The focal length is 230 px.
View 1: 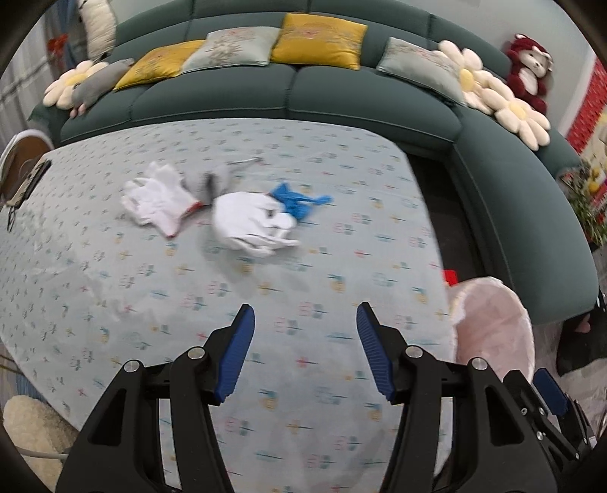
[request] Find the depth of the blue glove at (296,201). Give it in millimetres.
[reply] 281
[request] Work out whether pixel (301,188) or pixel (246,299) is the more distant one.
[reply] pixel (301,188)
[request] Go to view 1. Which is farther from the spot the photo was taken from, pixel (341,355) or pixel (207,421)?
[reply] pixel (341,355)
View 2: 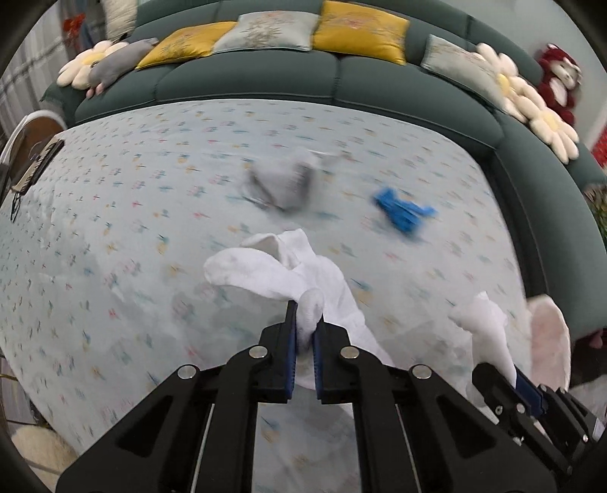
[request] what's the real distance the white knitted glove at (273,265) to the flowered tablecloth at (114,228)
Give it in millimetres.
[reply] 221
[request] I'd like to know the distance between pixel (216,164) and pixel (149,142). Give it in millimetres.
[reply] 161
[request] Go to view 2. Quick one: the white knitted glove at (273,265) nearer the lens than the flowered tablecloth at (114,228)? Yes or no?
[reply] yes
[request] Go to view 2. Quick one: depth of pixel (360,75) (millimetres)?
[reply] 628
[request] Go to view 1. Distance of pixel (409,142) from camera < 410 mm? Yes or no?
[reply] no
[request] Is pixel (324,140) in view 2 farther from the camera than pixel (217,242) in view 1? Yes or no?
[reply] yes
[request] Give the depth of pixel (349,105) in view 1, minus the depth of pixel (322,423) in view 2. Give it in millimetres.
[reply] 580
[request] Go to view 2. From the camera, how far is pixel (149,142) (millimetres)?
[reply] 292
